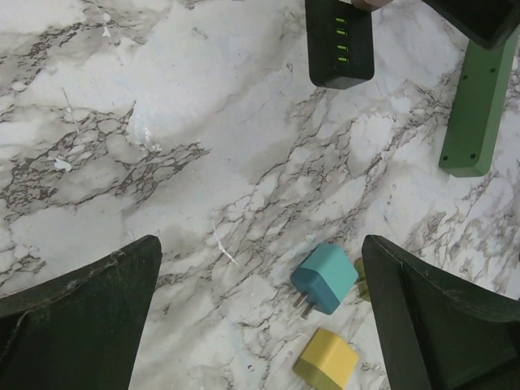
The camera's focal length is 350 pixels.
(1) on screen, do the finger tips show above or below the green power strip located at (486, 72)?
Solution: Below
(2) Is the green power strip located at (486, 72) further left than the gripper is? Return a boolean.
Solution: False
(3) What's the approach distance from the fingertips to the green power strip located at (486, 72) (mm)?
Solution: 295 millimeters
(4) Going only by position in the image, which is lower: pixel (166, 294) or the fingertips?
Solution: Pixel (166, 294)
